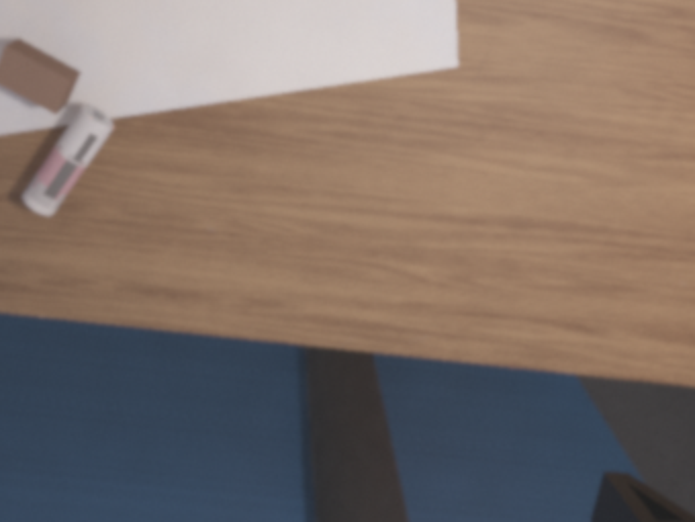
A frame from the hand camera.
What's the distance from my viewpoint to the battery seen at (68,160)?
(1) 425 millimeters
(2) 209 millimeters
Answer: 1
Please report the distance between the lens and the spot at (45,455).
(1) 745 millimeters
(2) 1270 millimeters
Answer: 1
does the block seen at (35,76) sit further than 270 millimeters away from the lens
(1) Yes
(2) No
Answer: 1
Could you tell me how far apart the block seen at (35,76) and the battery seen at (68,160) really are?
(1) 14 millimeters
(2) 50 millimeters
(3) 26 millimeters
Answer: 2
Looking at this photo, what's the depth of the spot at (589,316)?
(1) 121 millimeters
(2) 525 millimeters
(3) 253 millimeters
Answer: 2
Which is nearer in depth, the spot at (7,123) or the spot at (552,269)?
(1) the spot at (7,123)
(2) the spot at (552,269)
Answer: 1
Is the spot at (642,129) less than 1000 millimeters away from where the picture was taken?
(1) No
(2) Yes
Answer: 2
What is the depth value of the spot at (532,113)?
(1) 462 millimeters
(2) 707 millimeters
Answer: 1
